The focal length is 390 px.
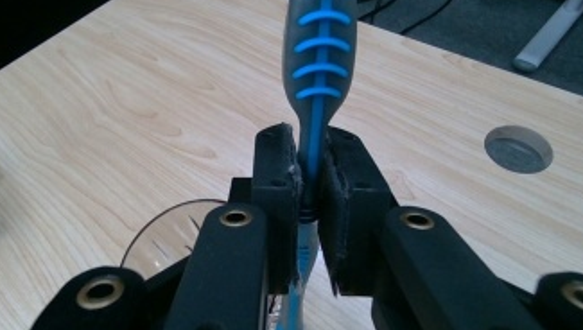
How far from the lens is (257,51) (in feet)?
1.44

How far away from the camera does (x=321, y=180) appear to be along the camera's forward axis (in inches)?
3.70

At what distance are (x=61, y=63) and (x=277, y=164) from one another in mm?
493

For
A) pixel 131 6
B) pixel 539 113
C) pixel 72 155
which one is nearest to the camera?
pixel 539 113

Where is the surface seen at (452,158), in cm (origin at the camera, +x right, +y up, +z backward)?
(13.3, 0.6, -32.8)

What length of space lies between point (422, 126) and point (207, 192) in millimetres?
198

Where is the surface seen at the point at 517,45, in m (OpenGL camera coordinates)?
(0.759, 0.402, -1.324)

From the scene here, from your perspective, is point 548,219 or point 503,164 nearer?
point 548,219

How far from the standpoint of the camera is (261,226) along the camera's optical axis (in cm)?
7.1

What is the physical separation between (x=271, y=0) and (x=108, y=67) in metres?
0.22

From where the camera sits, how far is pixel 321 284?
280 millimetres

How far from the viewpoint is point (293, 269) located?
0.08 meters

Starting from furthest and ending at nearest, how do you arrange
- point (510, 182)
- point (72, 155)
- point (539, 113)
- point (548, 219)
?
point (72, 155)
point (539, 113)
point (510, 182)
point (548, 219)

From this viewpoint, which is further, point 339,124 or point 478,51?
point 478,51

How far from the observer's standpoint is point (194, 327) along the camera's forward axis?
0.05m

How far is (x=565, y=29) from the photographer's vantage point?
1.30m

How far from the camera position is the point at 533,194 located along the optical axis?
0.994 feet

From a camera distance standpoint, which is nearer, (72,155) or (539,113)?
(539,113)

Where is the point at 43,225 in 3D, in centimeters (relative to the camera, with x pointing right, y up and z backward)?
(-21.8, -5.3, -33.3)

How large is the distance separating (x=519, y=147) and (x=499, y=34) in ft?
4.05

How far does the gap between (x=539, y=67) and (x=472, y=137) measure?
1.15 metres

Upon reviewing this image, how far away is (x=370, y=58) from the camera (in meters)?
0.41
